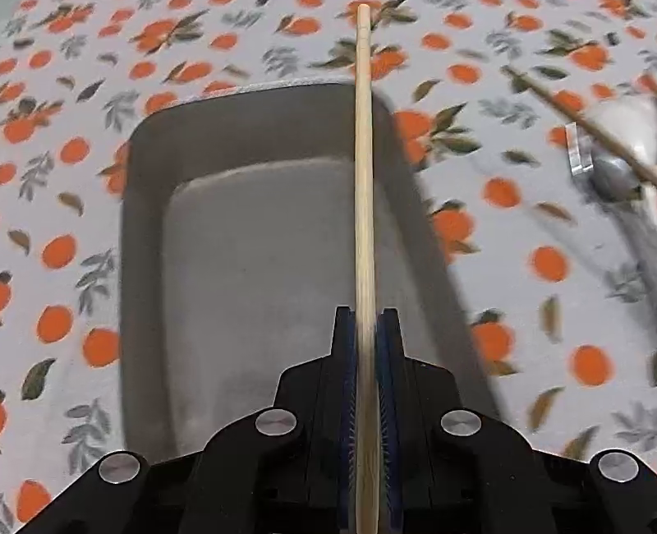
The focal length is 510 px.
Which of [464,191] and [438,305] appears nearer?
[438,305]

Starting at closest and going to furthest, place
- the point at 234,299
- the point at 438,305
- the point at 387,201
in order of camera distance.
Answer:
the point at 438,305 < the point at 234,299 < the point at 387,201

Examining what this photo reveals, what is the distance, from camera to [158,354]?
0.208 meters

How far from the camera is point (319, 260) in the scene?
24.2cm

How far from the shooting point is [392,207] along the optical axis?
25.1 centimetres

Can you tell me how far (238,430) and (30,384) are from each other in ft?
0.597

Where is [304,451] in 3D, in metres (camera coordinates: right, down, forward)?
(-0.004, 0.032, 0.083)

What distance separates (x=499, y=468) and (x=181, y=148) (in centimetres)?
21.8

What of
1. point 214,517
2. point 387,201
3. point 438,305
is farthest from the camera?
point 387,201

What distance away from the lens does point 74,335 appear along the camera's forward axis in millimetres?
223

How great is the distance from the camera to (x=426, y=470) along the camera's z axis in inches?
2.98

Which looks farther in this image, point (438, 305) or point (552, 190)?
point (552, 190)

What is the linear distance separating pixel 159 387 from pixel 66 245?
10.6 cm

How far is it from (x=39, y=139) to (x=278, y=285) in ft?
0.656

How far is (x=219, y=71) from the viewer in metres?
0.316

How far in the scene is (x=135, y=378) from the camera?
0.564 ft

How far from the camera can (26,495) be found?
18.2cm

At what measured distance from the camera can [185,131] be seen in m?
0.234

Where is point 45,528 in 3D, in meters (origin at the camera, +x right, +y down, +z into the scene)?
(-0.041, 0.039, 0.058)

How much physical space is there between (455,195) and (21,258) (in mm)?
242

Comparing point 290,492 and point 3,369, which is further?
point 3,369

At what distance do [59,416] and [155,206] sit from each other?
0.379 feet

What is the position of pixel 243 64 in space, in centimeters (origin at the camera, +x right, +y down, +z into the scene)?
(-5.9, -13.5, 31.9)
